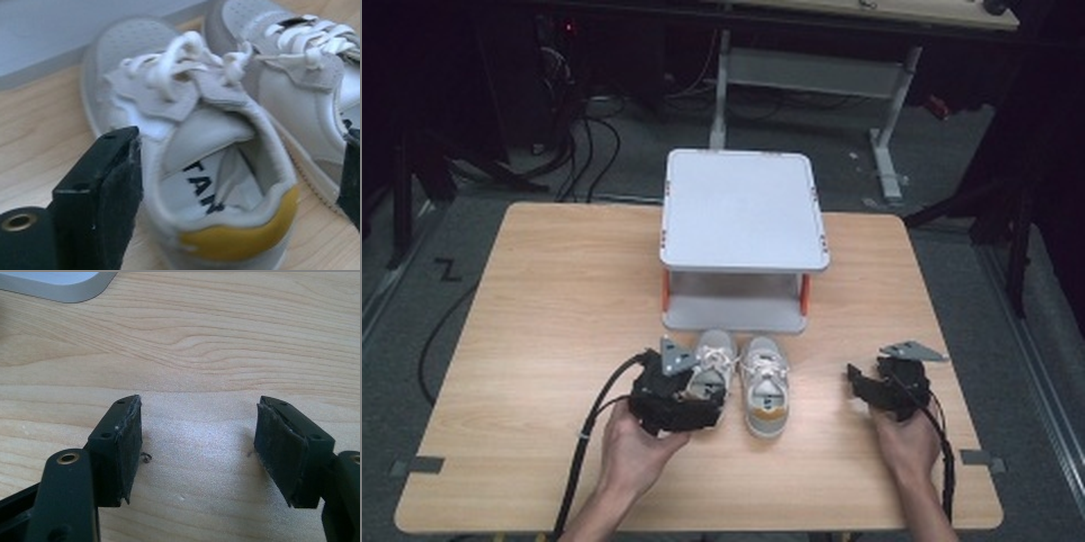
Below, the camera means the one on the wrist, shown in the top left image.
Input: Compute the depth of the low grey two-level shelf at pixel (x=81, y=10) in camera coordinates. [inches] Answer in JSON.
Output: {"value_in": 9.6}
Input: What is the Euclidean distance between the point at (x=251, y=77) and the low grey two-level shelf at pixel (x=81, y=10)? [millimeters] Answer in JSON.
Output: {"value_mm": 131}
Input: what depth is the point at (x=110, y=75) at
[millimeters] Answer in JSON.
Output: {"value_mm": 167}
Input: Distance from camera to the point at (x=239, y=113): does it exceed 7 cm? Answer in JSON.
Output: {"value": true}
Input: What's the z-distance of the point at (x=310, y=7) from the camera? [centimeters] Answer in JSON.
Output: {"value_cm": 27.3}
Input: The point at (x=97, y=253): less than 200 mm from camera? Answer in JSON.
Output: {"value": true}
